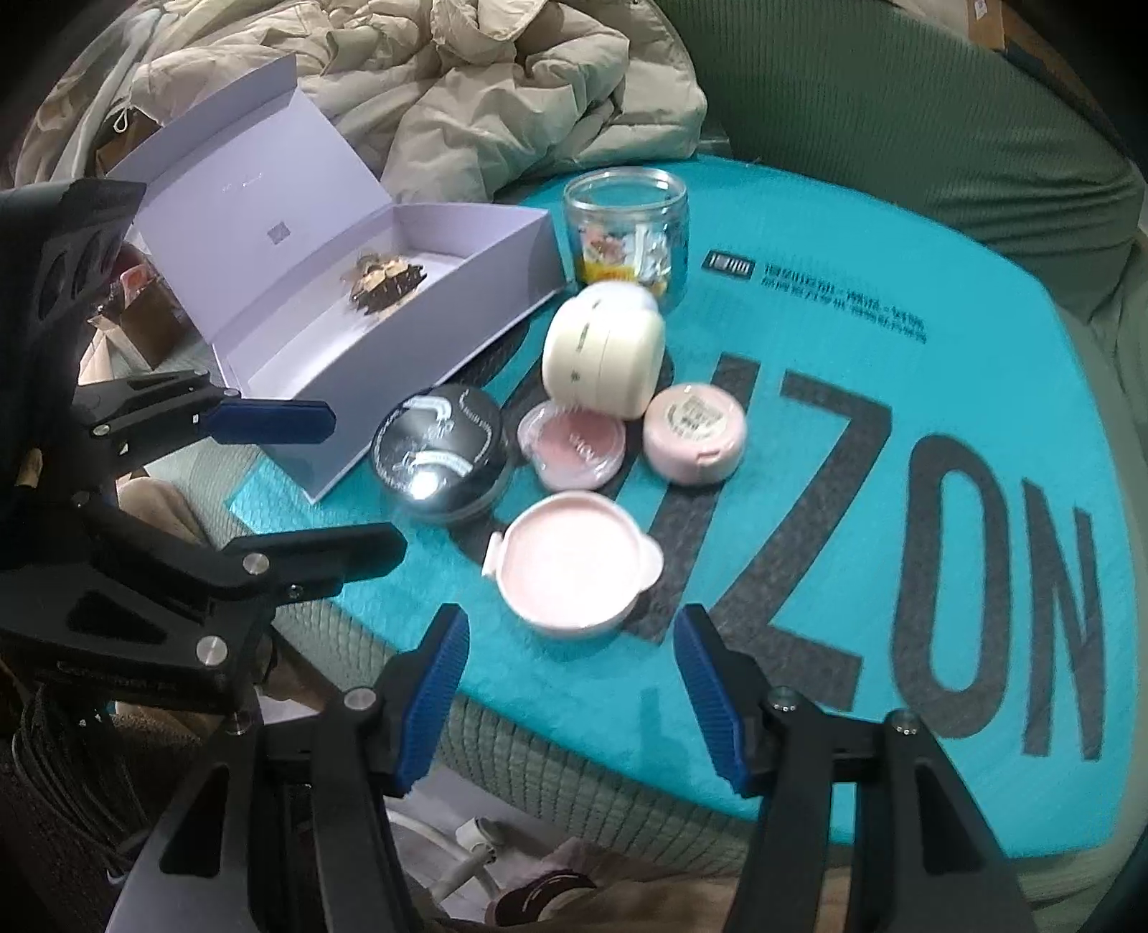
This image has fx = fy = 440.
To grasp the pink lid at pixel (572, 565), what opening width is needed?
57mm
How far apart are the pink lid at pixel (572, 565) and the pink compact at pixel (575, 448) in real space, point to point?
63mm
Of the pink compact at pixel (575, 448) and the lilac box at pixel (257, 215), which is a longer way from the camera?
the lilac box
